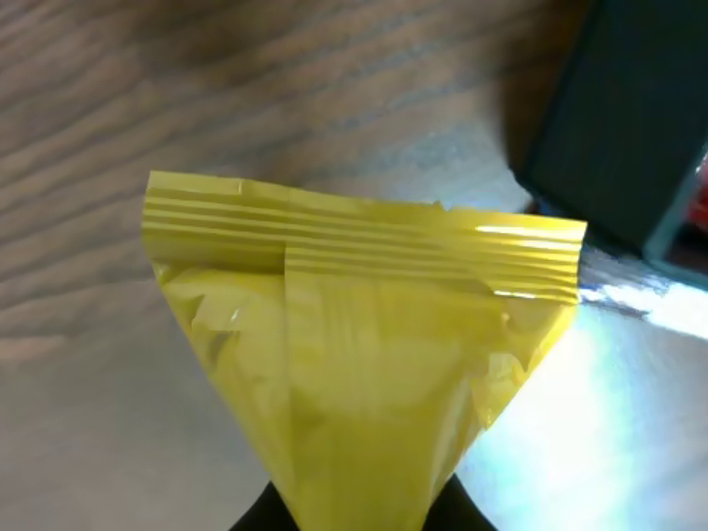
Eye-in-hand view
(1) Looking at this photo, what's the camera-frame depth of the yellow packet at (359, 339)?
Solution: approx. 62 mm
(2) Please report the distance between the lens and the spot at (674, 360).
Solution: approx. 207 mm
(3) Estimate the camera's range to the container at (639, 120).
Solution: approx. 113 mm
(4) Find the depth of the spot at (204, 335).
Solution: approx. 67 mm
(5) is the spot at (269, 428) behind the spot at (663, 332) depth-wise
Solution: no
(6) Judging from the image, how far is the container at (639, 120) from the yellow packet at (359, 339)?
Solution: approx. 96 mm
